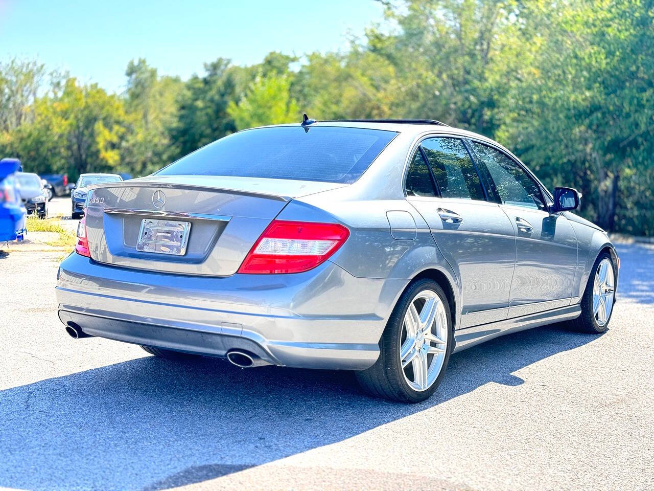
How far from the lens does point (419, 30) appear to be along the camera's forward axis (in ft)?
112

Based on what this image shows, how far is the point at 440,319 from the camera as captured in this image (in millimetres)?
4844

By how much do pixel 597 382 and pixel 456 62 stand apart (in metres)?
28.9

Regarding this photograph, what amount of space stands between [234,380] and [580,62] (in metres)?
20.1

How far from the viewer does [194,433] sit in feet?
12.9

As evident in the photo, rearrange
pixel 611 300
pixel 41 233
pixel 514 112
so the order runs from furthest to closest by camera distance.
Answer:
pixel 514 112, pixel 41 233, pixel 611 300

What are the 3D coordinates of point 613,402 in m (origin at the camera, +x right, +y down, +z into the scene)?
(1.79, 0.98, 4.92)

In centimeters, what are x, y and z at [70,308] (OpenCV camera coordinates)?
(-147, 36, 450)

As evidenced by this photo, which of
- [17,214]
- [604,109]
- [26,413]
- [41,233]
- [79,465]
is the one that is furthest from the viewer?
[604,109]

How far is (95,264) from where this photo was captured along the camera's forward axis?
14.7 ft

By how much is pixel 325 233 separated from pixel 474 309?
5.19 feet

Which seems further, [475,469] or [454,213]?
[454,213]

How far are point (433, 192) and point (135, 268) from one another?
6.23 feet

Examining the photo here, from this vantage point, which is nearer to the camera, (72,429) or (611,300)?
(72,429)

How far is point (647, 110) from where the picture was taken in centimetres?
2061

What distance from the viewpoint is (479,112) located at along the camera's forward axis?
102 ft

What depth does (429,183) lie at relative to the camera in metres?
4.98

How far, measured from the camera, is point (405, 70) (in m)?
36.3

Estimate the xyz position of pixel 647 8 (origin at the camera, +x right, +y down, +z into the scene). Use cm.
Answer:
(869, -643, 2141)

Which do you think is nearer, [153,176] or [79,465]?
[79,465]

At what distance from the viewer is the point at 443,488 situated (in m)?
3.37

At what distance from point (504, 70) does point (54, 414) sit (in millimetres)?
27797

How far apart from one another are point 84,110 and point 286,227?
1842 inches
